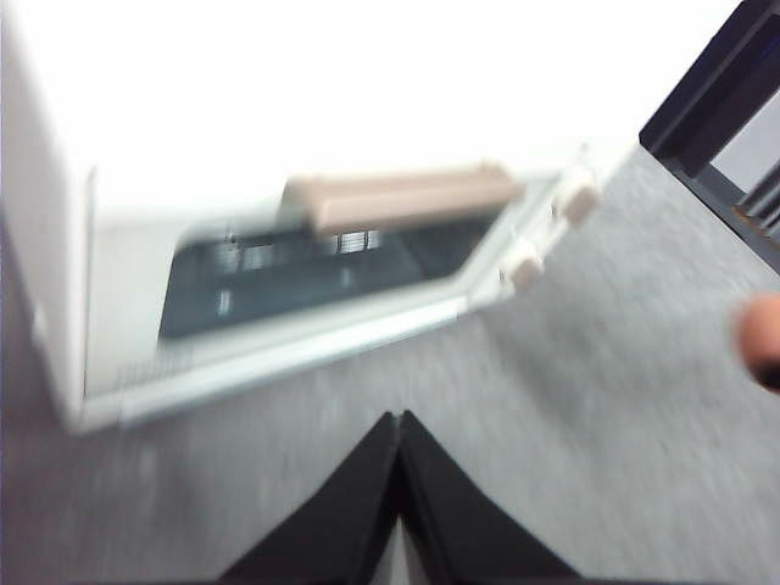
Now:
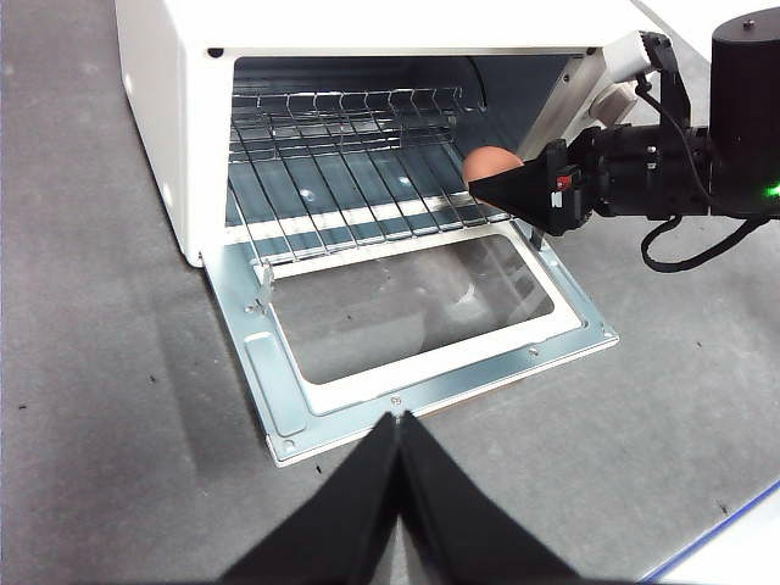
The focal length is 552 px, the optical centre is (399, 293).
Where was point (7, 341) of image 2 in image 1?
out of view
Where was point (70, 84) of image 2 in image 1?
hidden
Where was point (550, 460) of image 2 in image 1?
hidden
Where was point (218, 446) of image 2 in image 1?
[162, 506]
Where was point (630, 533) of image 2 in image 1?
out of view
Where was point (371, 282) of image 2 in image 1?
hidden
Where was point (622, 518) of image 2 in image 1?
out of view
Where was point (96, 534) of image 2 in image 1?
out of view
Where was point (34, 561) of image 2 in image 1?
out of view
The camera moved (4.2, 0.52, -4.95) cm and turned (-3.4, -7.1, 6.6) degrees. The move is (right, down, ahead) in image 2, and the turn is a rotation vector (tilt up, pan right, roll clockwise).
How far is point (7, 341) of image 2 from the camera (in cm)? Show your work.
Match in image 1: out of view, so can't triangulate
Depth by eye ~ 34.9 cm
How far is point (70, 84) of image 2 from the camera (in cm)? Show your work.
Match in image 1: hidden, so can't triangulate
Depth by eye ~ 49.1 cm
